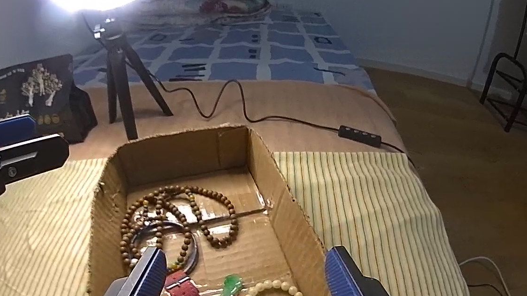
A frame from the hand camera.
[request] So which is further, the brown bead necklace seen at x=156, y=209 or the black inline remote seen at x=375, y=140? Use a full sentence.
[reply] Of the brown bead necklace seen at x=156, y=209 and the black inline remote seen at x=375, y=140, the one with the larger depth is the black inline remote.
